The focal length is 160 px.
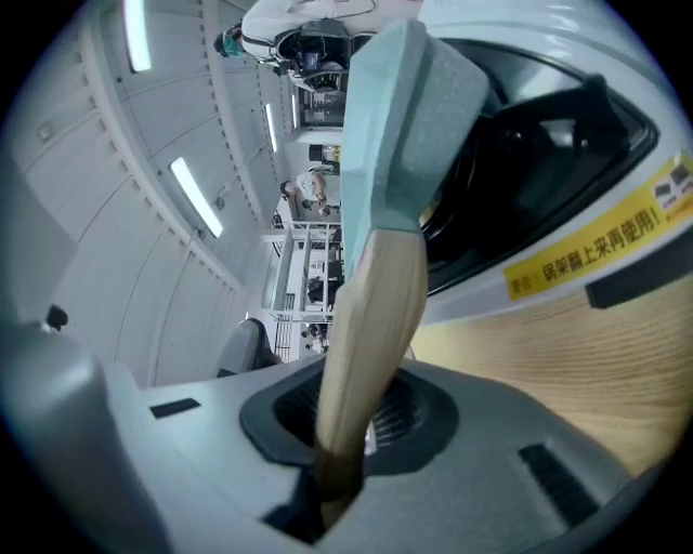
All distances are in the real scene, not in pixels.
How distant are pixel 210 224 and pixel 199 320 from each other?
147.7 centimetres

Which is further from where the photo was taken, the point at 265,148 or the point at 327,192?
the point at 265,148

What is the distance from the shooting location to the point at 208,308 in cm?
219.2

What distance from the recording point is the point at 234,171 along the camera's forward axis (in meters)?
2.57

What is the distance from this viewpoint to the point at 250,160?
9.980 feet

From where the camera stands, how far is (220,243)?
8.122 ft

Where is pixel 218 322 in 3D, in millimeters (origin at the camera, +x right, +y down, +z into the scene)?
(-2332, 893, 2417)

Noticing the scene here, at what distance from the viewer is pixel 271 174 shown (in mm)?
4380

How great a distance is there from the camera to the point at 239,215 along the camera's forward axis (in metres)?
3.05

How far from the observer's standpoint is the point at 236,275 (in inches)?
120.35

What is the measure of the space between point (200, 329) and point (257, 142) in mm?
4298

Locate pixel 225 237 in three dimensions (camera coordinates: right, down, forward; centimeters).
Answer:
(-230.2, -67.7, 262.3)

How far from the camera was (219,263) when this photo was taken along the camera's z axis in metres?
2.24

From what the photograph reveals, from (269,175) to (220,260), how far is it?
10.584ft

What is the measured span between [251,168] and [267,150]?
1.24 metres
